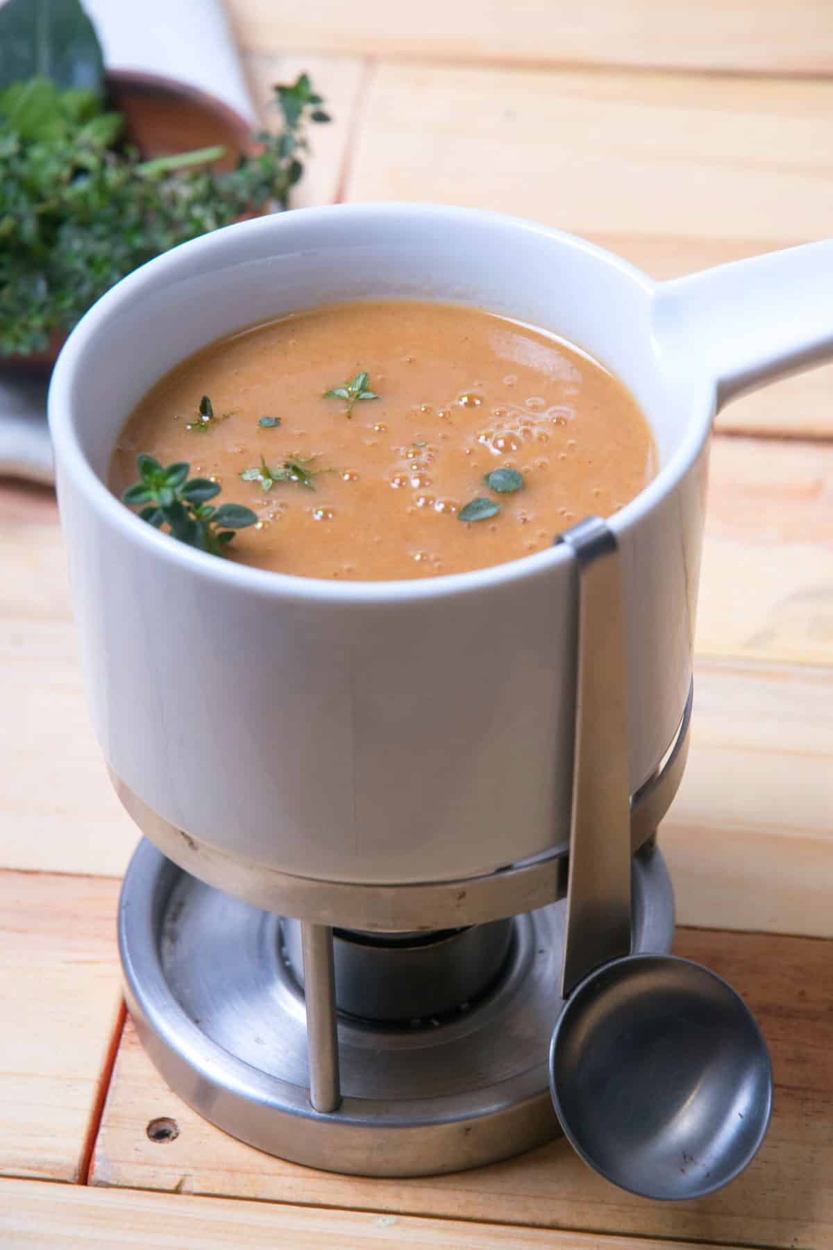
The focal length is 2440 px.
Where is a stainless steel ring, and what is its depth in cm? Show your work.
Pixel: (405, 899)
Edges: (170, 859), (654, 829)
Apparent size = sqrt((654 - 170)**2 + (859 - 829)**2) = 485 px
Physical size ~ 9.4 cm
Depth = focal length * physical size / apparent size = 2440 * 9.4 / 485 = 47.3 cm
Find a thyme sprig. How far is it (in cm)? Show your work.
Pixel: (185, 505)
Edges: (139, 478), (234, 532)
Apparent size = sqrt((234 - 139)**2 + (532 - 478)**2) = 109 px
Physical size ~ 2.0 cm
Depth = focal length * physical size / apparent size = 2440 * 2.0 / 109 = 44.8 cm
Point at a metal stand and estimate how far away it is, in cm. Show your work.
Pixel: (381, 1067)
Edges: (130, 1003), (546, 1059)
Apparent size = sqrt((546 - 130)**2 + (1059 - 1003)**2) = 420 px
Physical size ~ 9.2 cm
Depth = focal length * physical size / apparent size = 2440 * 9.2 / 420 = 53.4 cm
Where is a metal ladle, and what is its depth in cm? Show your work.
Pixel: (625, 1007)
Edges: (570, 532), (675, 1198)
Apparent size = sqrt((675 - 570)**2 + (1198 - 532)**2) = 674 px
Physical size ~ 13.6 cm
Depth = focal length * physical size / apparent size = 2440 * 13.6 / 674 = 49.2 cm
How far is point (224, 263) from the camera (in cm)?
50.4
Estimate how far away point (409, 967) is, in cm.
53.3
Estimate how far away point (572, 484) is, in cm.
48.0
